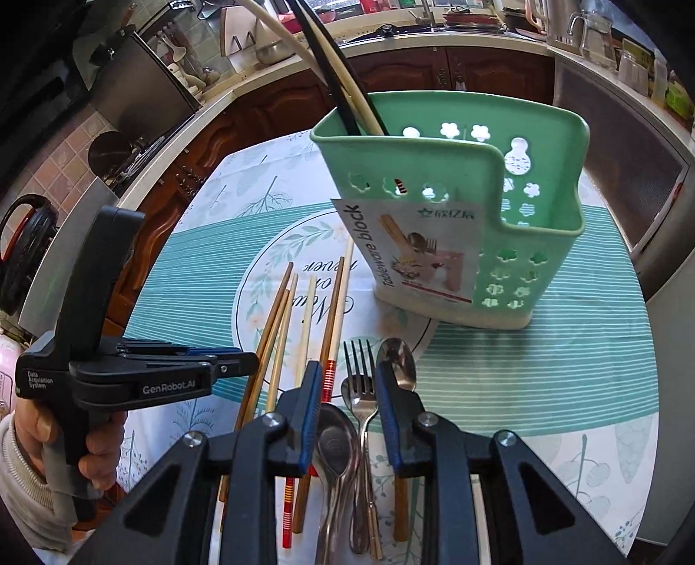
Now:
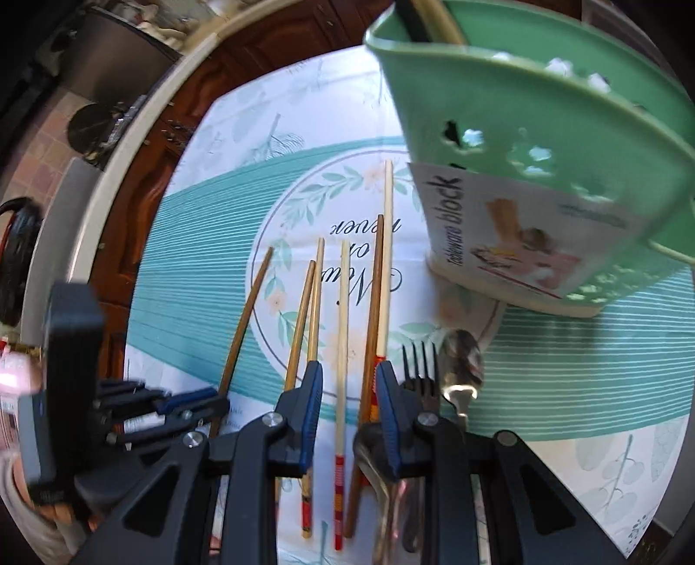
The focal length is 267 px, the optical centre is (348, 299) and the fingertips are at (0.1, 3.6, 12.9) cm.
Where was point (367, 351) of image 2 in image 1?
[321, 358]
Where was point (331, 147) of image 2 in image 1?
[313, 206]
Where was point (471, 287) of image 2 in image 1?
[407, 308]
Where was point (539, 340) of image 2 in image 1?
[469, 349]
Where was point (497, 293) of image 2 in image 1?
[427, 310]
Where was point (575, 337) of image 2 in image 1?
[505, 345]
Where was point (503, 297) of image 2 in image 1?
[433, 314]
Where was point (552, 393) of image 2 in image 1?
[484, 395]
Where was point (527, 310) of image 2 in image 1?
[457, 325]
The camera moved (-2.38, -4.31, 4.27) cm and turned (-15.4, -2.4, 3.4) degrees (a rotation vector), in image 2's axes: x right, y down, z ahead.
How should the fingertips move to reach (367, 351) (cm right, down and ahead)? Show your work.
In image 1: (321, 358)
Lens distortion: small
Corrected for the turn = (321, 358) rotated by (15.4, 2.4, -3.4) degrees = (334, 286)
Shift in y = 286 - 351 = -65 px
Pixels from centre = 286 - 299 = -13 px
Depth = (focal length * move down - pixels from centre * move ahead) / shift = (267 * (-4.31) - (-13) * 4.27) / (-65) = (-1150.77 - (-55.51)) / (-65) = -1095.26 / (-65) = 16.9 cm
Right of the camera = (x - centre x) * depth / focal length = (367 - 348) * 16.9 / 267 = 1.2 cm
Down from the camera = (y - centre y) * depth / focal length = (351 - 299) * 16.9 / 267 = 3.3 cm
Offset = (right, down, depth) - fingertips = (1.2, 3.3, 16.9) - (0.1, 3.6, 12.9) = (1.1, -0.3, 4.0) cm
If I closed now, would that point be between the fingertips? no
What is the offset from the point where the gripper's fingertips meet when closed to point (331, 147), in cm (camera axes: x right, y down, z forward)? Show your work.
In image 1: (313, 206)
Lens distortion: too large to triangulate
Depth by eye: about 23.0 cm
Right of the camera: about -1.7 cm
Down from the camera: about -14.8 cm
Offset = (right, down, depth) - fingertips = (-1.7, -14.8, 23.0) - (0.1, 3.6, 12.9) = (-1.8, -18.4, 10.1) cm
If I closed now, would that point be between the fingertips? no
